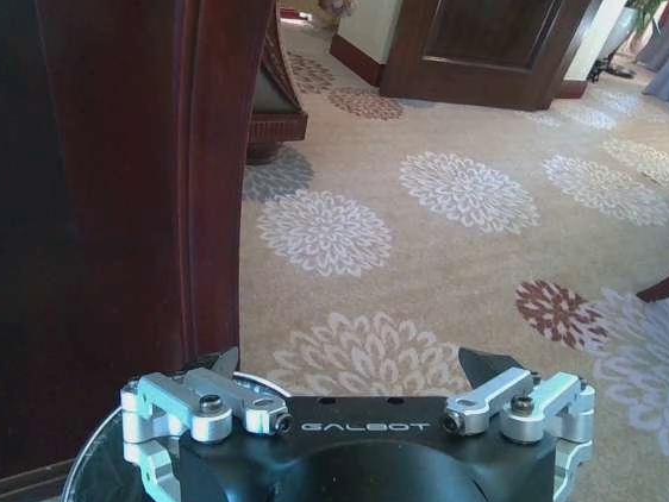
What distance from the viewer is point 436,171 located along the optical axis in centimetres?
147.8

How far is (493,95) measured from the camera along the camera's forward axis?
2.052m

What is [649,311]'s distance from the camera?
1.140 m

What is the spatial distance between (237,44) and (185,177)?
0.142 metres

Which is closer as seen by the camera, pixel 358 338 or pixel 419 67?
pixel 358 338

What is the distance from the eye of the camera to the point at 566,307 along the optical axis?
1.080m

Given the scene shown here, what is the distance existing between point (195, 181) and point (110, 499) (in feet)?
1.067

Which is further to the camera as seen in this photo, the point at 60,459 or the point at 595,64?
the point at 595,64

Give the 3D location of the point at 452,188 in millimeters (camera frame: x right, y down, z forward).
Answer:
(359, -190, 1415)

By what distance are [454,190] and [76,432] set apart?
1147 millimetres

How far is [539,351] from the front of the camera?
37.55 inches

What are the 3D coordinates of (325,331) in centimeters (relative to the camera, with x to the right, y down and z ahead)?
(-1.7, 15.1, 87.8)

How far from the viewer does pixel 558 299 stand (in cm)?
109.8

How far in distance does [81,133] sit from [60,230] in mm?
184

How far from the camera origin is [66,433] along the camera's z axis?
1.872 ft

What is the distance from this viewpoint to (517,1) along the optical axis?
1811 millimetres

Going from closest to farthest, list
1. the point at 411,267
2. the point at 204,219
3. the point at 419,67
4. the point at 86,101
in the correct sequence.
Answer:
the point at 204,219 → the point at 86,101 → the point at 411,267 → the point at 419,67

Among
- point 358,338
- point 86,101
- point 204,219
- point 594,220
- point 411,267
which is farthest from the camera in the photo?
point 594,220

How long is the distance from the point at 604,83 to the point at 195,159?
124.95 inches

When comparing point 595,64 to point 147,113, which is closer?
point 147,113

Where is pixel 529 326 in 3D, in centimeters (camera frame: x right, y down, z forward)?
(41.9, 16.3, 100.6)

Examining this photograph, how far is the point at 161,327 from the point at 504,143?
1.505 m

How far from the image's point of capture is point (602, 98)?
259.9cm
